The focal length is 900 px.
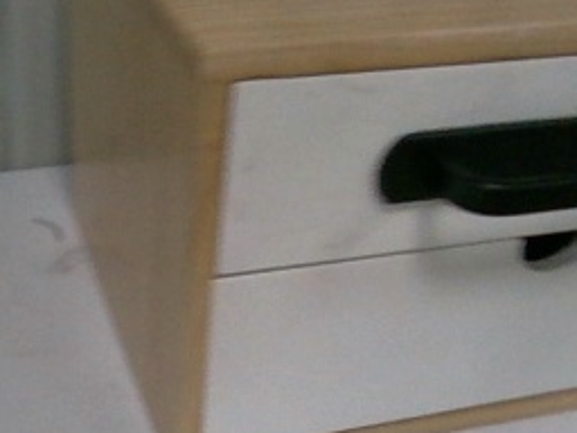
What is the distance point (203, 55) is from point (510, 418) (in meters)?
0.27

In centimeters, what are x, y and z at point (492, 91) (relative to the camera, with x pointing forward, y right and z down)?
(36.0, 7.3, -4.4)

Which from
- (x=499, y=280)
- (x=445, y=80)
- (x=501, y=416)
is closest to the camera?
(x=445, y=80)

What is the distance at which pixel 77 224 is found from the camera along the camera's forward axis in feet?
1.93

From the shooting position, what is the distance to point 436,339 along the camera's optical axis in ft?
1.38

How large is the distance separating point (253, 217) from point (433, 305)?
107 millimetres

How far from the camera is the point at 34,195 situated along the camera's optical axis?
621 mm

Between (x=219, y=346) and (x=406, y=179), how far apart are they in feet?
0.32

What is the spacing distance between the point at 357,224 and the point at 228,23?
0.306 ft

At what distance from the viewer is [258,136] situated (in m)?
0.33

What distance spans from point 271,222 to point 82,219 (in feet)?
0.82

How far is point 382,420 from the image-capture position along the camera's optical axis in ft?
1.45

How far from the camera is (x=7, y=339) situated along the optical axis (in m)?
0.48

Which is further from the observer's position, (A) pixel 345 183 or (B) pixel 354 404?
(B) pixel 354 404

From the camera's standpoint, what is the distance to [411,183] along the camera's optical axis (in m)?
0.36

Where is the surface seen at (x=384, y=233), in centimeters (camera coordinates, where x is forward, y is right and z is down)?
(37.5, 3.7, 0.8)

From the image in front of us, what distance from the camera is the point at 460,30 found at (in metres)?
0.34

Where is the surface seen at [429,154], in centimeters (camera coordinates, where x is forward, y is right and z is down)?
(35.7, 5.1, -2.2)

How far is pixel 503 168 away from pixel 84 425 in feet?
0.75

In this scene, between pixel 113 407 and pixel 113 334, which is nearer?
pixel 113 407

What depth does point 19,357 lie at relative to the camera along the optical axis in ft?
1.54

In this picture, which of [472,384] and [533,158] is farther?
[472,384]

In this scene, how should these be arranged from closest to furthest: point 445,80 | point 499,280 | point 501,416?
point 445,80 → point 499,280 → point 501,416
